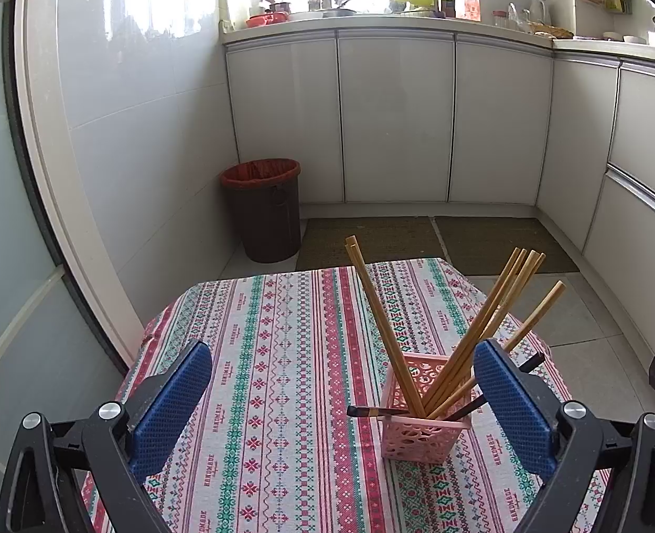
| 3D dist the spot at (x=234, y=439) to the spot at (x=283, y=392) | 8.7 cm |
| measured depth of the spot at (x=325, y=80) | 94.9 cm |
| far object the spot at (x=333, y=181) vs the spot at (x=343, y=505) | the spot at (x=333, y=181) |
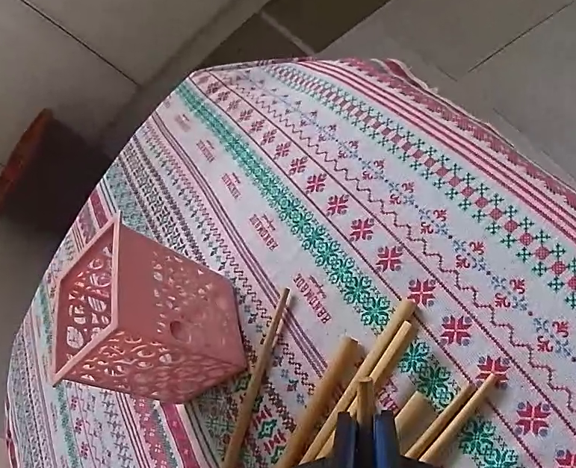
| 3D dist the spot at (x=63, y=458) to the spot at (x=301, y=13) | 97.6 cm |
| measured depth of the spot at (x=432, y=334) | 21.2 cm |
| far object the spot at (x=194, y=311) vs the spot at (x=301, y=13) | the spot at (x=301, y=13) |
